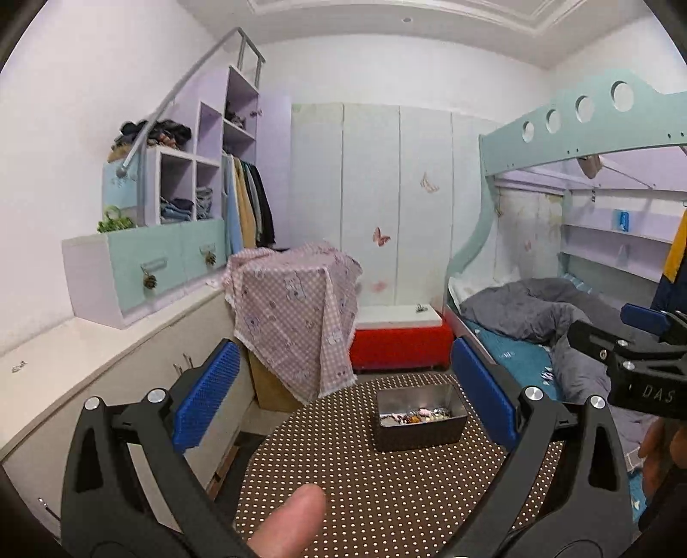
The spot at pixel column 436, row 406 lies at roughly 0.42 metres from the camera.
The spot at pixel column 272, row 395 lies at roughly 1.26 metres from the camera.
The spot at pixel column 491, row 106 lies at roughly 1.58 metres from the camera.
